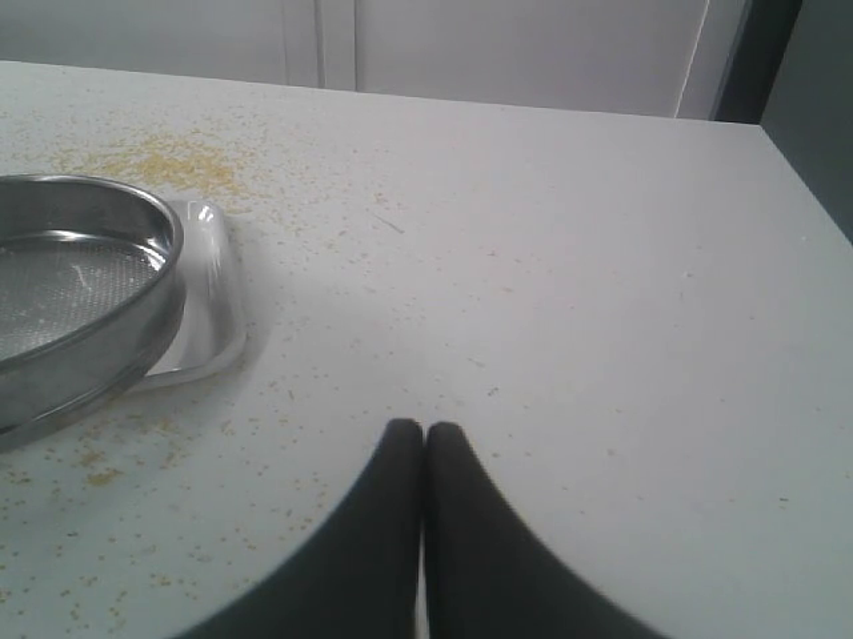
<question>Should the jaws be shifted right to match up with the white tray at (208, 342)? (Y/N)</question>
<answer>N</answer>
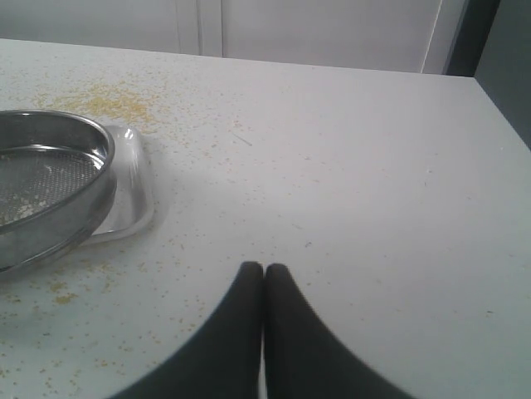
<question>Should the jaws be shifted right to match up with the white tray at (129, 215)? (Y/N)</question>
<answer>N</answer>
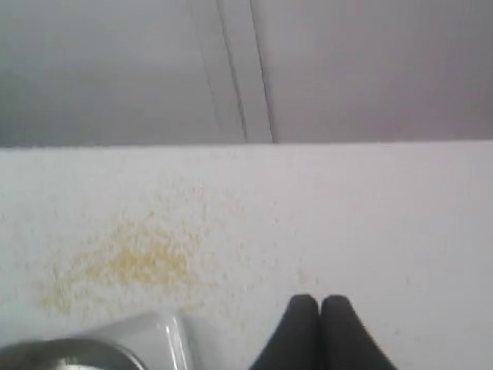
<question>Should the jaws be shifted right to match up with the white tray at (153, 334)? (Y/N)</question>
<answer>N</answer>
